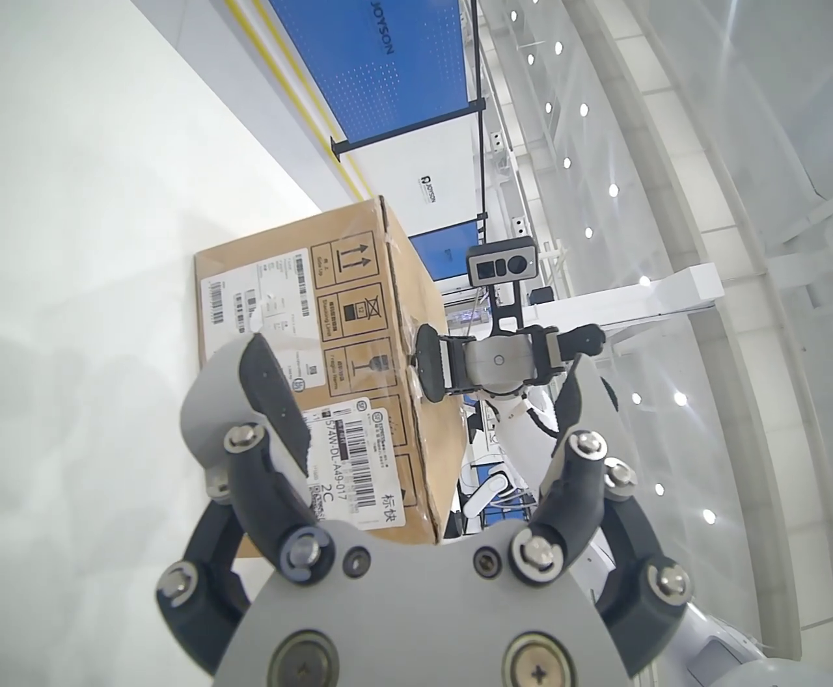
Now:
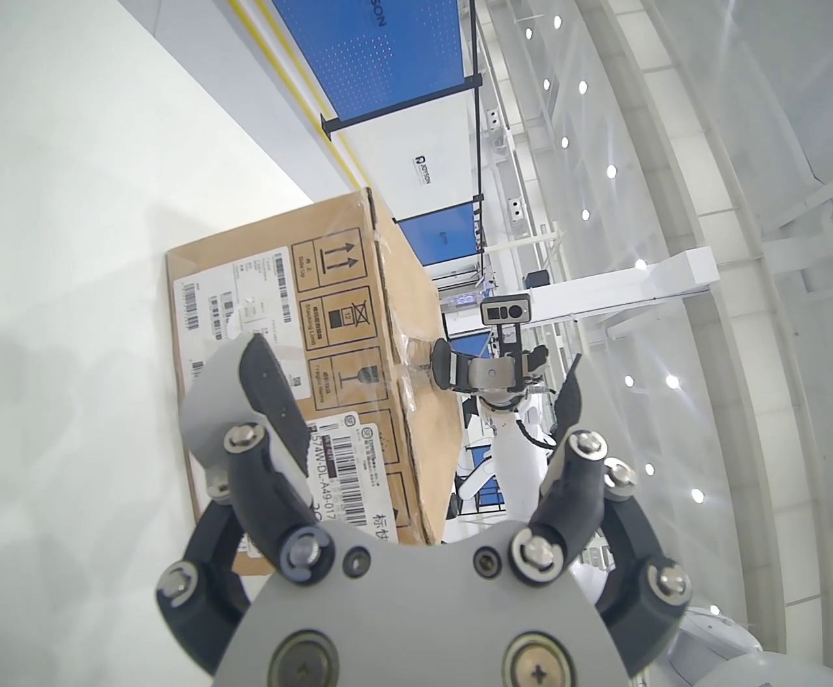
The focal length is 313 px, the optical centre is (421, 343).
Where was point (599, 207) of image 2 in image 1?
[601, 225]
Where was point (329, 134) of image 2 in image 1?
[338, 155]
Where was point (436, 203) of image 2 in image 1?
[441, 221]
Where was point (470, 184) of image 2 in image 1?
[474, 203]
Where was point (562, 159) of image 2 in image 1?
[565, 179]
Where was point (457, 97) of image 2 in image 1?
[462, 120]
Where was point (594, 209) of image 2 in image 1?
[597, 227]
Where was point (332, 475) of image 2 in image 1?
[344, 457]
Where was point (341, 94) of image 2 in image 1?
[351, 117]
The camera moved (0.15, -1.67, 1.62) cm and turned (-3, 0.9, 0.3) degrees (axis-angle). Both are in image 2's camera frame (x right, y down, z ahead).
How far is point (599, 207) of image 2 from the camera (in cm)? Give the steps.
Match in image 1: (601, 225)
Lens distortion: small
Without the rotation = (601, 225) rotated by (3, -0.9, -0.3) degrees = (598, 206)
Shift in x = 598 - 599 = -1 px, too small to triangulate
Estimated depth ≈ 589.1 cm
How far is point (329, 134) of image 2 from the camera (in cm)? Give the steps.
Match in image 1: (338, 155)
Lens distortion: small
Without the rotation = (338, 155) rotated by (3, -0.9, -0.3) degrees = (329, 132)
Shift in y = 132 - 134 = -2 px, too small to triangulate
Estimated depth ≈ 214.7 cm
